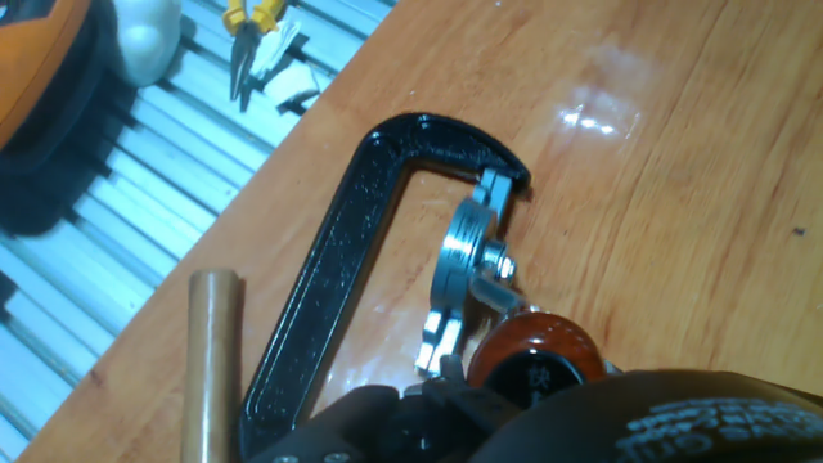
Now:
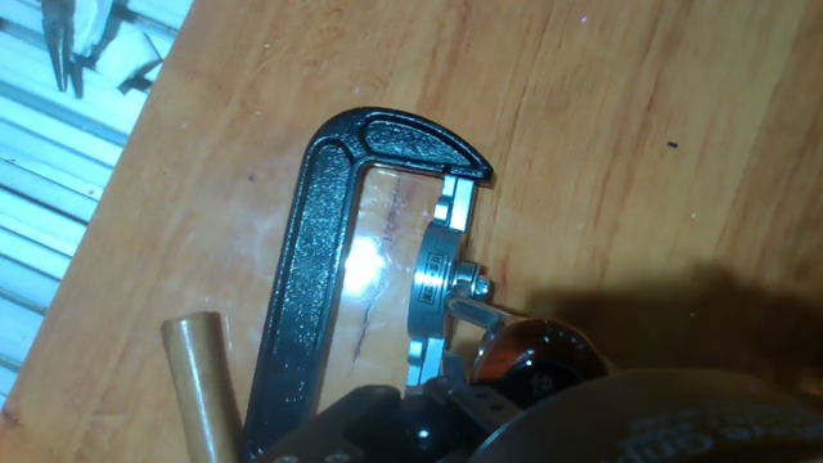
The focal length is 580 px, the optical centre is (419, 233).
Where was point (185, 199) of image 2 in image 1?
[310, 208]
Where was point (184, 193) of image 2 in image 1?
[311, 202]
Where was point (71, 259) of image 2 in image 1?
[194, 244]
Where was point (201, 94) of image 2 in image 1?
[346, 123]
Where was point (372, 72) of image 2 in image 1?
[501, 126]
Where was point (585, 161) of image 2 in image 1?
[704, 234]
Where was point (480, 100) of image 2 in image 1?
[601, 163]
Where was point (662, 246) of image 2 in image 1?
[786, 333]
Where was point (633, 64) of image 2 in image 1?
[759, 153]
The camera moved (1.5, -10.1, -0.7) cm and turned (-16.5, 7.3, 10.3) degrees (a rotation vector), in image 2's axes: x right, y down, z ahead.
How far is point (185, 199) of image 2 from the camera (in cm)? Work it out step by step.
In image 1: (310, 208)
Lens distortion: small
With the camera's turn undone = (310, 208) rotated by (16.5, -7.3, -10.3) degrees = (204, 60)
Shift in y = 60 - 199 = -139 px
Pixels from centre = 60 - 233 = -173 px
Depth = (focal length * move down - pixels from centre * move ahead) / shift = (580 * (-10.1) - (-173) * (-0.7)) / (-139) = (-5858 - 121.1) / (-139) = -5979.1 / (-139) = 43.0 cm
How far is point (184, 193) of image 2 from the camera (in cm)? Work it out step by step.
In image 1: (311, 202)
Lens distortion: small
With the camera's turn undone = (311, 202) rotated by (16.5, -7.3, -10.3) degrees = (204, 53)
Shift in y = 53 - 193 = -140 px
Pixels from centre = 53 - 233 = -180 px
Depth = (focal length * move down - pixels from centre * move ahead) / shift = (580 * (-10.1) - (-180) * (-0.7)) / (-140) = (-5858 - 126) / (-140) = -5984 / (-140) = 42.7 cm
